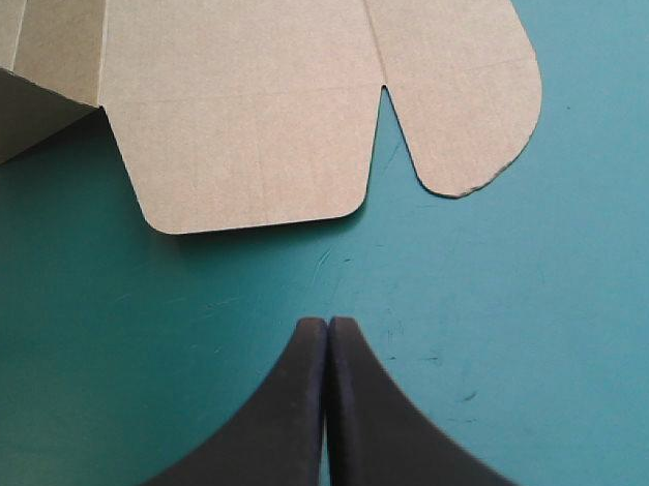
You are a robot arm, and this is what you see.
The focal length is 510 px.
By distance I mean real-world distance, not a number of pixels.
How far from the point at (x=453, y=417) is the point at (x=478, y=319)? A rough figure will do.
The actual distance between the point at (x=478, y=319) and the point at (x=453, y=417) is close to 5 centimeters.
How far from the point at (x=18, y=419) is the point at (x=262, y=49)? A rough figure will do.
The actual distance between the point at (x=262, y=49) and the point at (x=18, y=419) is close to 27 centimeters.
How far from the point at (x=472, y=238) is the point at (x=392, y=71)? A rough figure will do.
The actual distance between the point at (x=392, y=71) and the point at (x=472, y=238) is close to 13 centimeters.
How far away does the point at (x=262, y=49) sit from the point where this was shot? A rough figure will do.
The depth of the point at (x=262, y=49) is 36 centimeters.
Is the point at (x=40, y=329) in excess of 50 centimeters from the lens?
No.
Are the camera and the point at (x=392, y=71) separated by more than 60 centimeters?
No.
